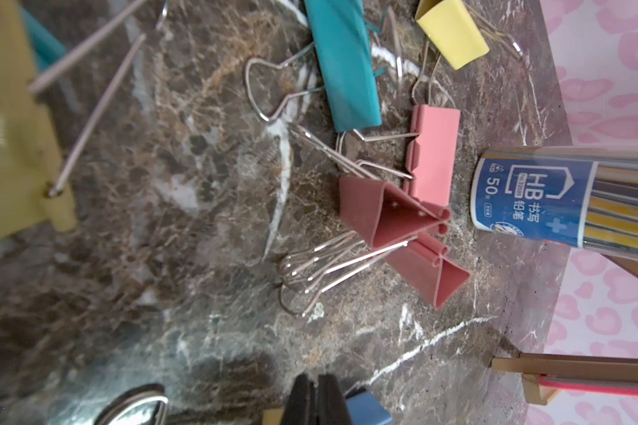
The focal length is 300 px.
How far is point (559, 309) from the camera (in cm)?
71.5
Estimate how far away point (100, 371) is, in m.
0.088
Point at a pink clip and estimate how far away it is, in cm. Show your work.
Location: (431, 149)
Opposite edges: (406, 154), (454, 160)
Size in the image = sqrt((454 - 406)^2 + (160 - 154)^2) = 48 px
Physical size: about 2.9 cm
Depth = focal length * physical size / size in the image = 300 * 2.9 / 48 = 18.1 cm
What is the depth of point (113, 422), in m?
0.091
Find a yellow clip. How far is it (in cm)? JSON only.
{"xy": [444, 17], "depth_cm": 15.2}
